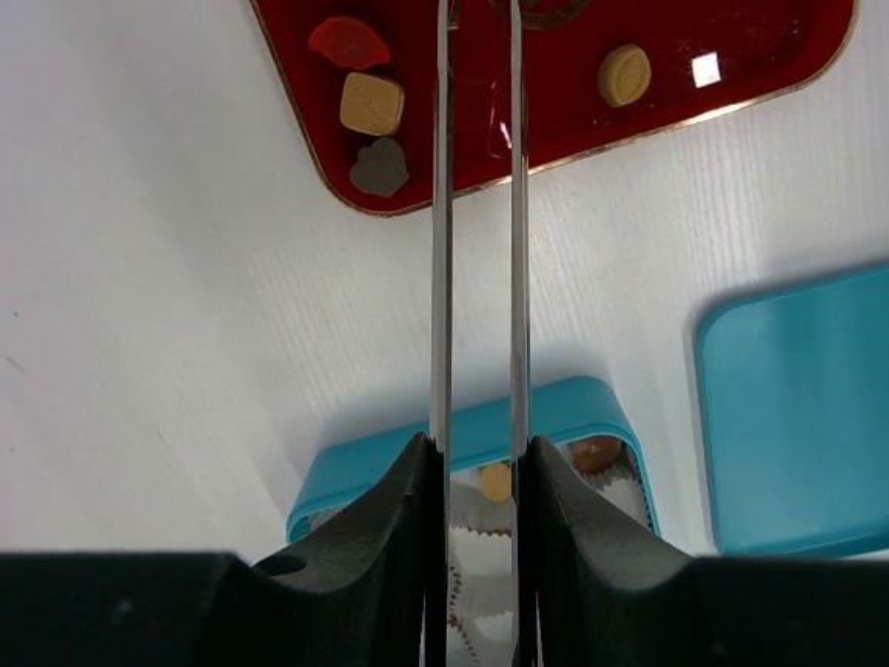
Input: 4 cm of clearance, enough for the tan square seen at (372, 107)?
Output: Yep.
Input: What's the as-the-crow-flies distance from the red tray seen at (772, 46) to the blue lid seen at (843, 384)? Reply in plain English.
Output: About 18 cm apart.
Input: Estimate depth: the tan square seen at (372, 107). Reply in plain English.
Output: 27 cm, roughly.
